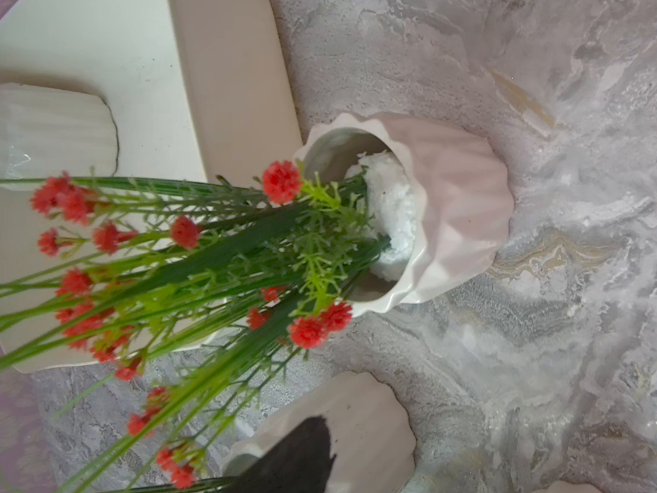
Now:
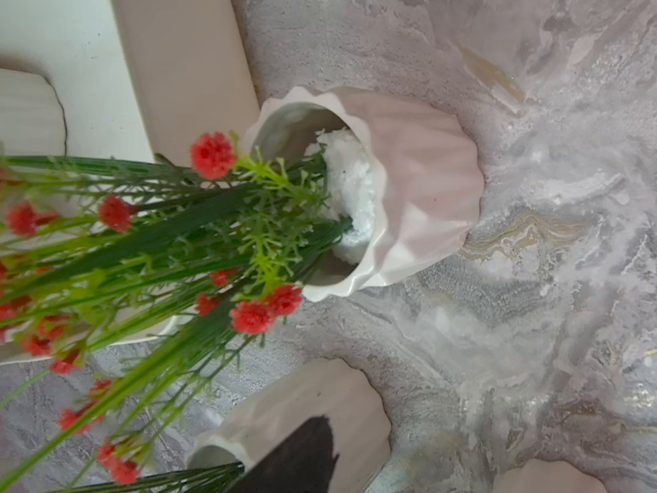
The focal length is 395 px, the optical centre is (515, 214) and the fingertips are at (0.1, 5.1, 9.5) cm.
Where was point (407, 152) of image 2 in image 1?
[445, 175]
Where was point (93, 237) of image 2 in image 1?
[163, 253]
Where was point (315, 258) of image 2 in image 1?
[355, 275]
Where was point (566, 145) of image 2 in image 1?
[596, 169]
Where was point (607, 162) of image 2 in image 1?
[636, 185]
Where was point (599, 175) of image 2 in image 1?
[628, 198]
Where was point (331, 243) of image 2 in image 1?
[370, 261]
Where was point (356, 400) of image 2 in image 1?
[383, 414]
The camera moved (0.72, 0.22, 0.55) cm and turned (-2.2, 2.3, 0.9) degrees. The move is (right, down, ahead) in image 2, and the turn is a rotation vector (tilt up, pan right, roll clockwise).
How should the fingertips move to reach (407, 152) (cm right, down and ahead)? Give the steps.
In image 1: (445, 175)
Lens distortion: small
Without the rotation = (445, 175) rotated by (2.2, -2.3, -0.9) degrees = (427, 160)
Parallax in x = 427 - 407 = 20 px
Pixels from centre = 427 - 515 = -88 px
Depth = (focal length * move right - pixels from centre * move ahead) / parallax = (395 * 0.72 - (-88) * 0.55) / 20 = (284.4 - (-48.4)) / 20 = 332.8 / 20 = 16.6 cm
Right of the camera = (x - centre x) * depth / focal length = (407 - 515) * 16.6 / 395 = -4.5 cm
Down from the camera = (y - centre y) * depth / focal length = (152 - 214) * 16.6 / 395 = -2.6 cm
Offset = (right, down, depth) - fingertips = (-4.5, -2.6, 16.6) - (0.1, 5.1, 9.5) = (-4.6, -7.7, 7.1) cm
Between the fingers? no
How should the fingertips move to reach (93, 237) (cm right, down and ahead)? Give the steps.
In image 1: (163, 253)
Lens distortion: small
Without the rotation = (163, 253) rotated by (2.2, -2.3, -0.9) degrees = (135, 245)
Parallax in x = 135 - 93 = 42 px
Pixels from centre = 135 - 515 = -380 px
Depth = (focal length * move right - pixels from centre * move ahead) / parallax = (395 * 0.72 - (-380) * 0.55) / 42 = (284.4 - (-209)) / 42 = 493.4 / 42 = 11.7 cm
Right of the camera = (x - centre x) * depth / focal length = (93 - 515) * 11.7 / 395 = -12.5 cm
Down from the camera = (y - centre y) * depth / focal length = (237 - 214) * 11.7 / 395 = 0.7 cm
Offset = (right, down, depth) - fingertips = (-12.5, 0.7, 11.7) - (0.1, 5.1, 9.5) = (-12.6, -4.4, 2.2) cm
Between the fingers? no
